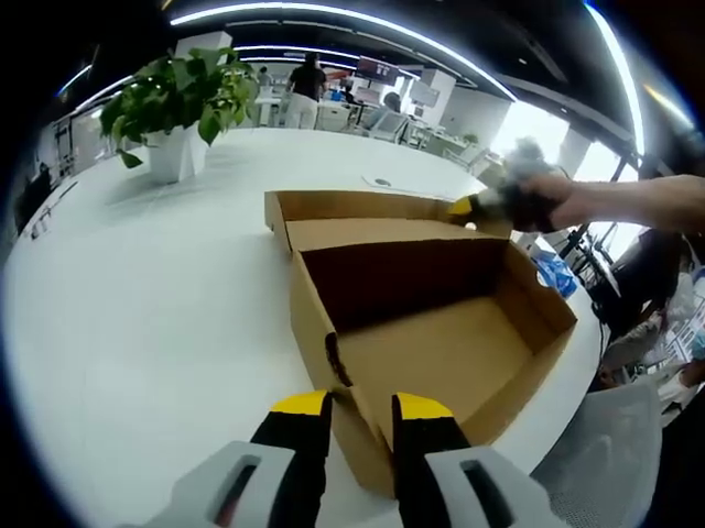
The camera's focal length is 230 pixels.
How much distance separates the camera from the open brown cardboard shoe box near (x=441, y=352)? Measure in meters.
0.206
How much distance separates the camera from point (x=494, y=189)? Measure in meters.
0.270
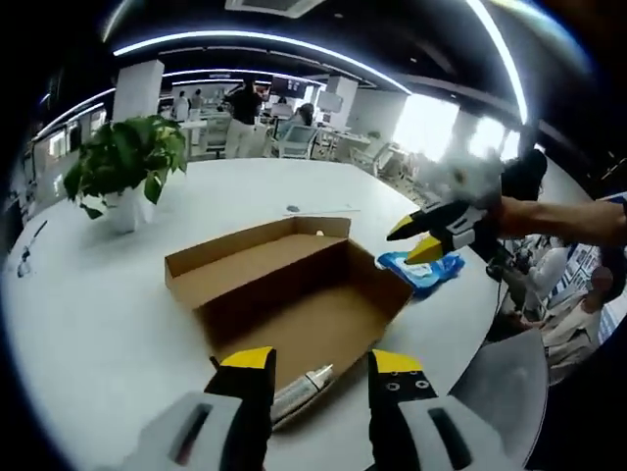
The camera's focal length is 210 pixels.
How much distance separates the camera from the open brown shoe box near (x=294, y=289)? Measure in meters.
0.335
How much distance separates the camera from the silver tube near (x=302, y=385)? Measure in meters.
0.212
